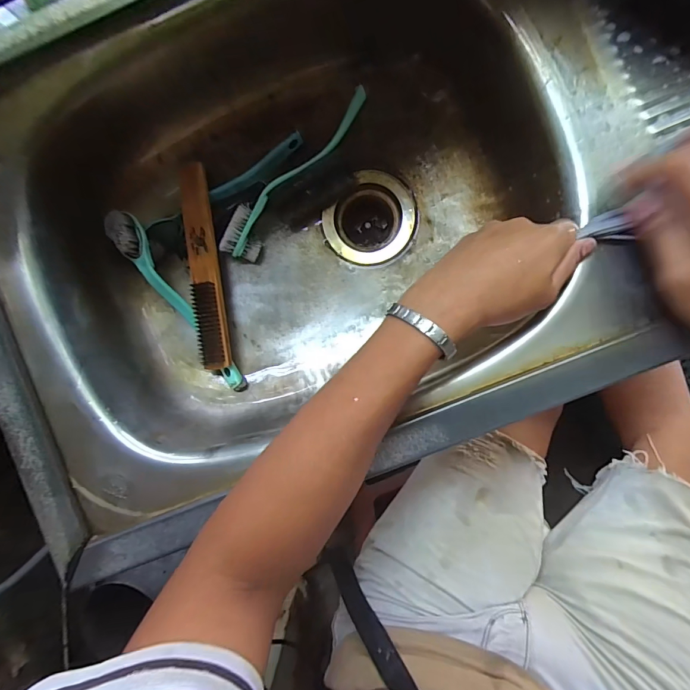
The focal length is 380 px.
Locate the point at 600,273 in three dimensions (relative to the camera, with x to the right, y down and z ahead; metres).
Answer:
(0.205, -0.057, 0.305)

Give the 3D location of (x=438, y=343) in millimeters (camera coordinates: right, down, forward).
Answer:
(61, -1, 248)

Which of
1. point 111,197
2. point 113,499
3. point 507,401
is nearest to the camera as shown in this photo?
point 507,401

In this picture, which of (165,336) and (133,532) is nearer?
(133,532)

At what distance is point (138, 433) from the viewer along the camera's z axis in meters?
0.35

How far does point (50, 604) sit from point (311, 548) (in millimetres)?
1096

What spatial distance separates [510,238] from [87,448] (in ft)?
1.29

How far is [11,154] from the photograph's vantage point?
13.85 inches

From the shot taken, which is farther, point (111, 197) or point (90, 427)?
point (111, 197)

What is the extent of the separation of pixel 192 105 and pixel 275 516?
1.384 ft

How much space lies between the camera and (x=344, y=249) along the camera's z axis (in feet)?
1.48

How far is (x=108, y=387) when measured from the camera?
0.36m

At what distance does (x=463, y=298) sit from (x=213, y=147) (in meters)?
0.37

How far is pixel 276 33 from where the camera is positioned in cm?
37.4

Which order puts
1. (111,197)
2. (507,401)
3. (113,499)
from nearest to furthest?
(507,401), (113,499), (111,197)

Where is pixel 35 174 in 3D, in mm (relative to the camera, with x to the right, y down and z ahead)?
(-296, -163, 363)

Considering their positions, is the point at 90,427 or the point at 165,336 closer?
the point at 90,427

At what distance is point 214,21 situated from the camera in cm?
34.7

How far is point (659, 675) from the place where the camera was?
367 millimetres

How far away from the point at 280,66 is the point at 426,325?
342mm

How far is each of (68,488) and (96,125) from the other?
0.35 meters

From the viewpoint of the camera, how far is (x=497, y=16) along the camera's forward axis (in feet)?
1.05

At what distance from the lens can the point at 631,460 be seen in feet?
1.62
